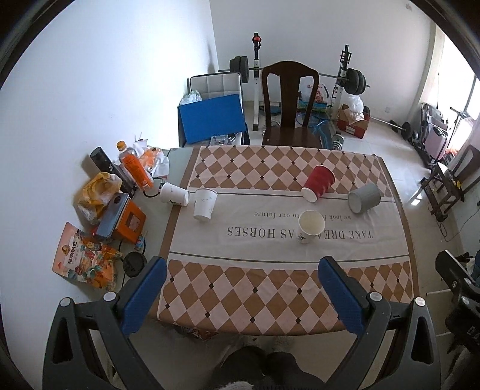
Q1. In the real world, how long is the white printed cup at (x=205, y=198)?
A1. Best guess, 10 centimetres.

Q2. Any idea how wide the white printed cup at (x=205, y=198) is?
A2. It measures about 6 centimetres.

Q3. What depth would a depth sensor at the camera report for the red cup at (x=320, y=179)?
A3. The red cup at (x=320, y=179) sits about 55 centimetres away.

